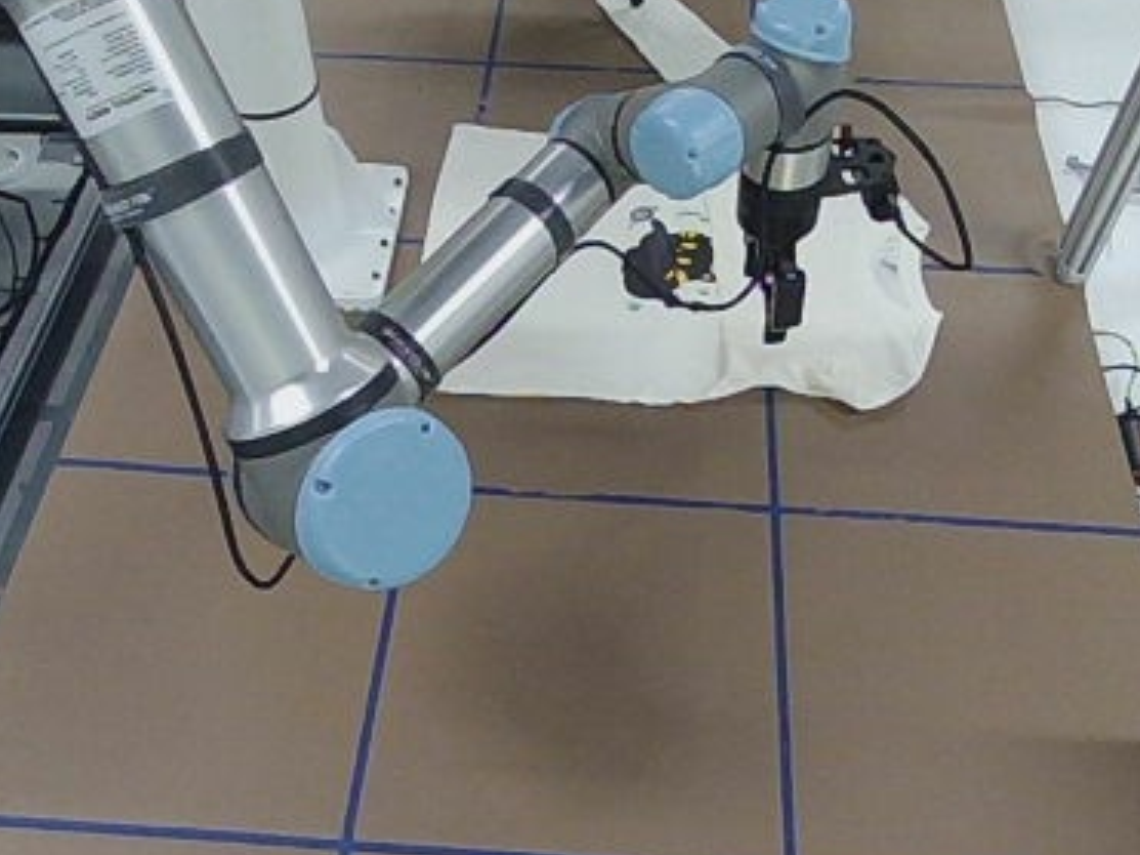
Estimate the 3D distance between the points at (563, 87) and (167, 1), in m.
1.172
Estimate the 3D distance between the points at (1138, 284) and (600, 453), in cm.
85.8
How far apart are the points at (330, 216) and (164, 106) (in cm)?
84.1
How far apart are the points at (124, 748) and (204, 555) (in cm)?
21.4
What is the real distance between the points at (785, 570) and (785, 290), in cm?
31.3
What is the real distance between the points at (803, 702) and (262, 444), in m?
0.629
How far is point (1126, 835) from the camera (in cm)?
102.7
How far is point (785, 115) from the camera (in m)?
0.862
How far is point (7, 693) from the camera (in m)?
1.101
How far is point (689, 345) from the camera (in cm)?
137.0
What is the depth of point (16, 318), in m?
2.403
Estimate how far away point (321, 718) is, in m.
1.089
